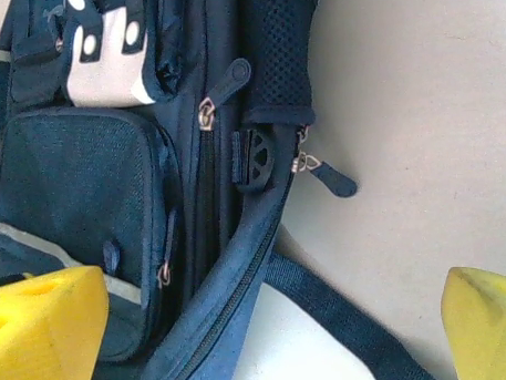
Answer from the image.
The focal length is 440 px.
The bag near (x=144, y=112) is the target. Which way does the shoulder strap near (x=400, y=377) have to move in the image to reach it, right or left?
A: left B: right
A
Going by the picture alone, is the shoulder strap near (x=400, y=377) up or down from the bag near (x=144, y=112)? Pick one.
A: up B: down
B
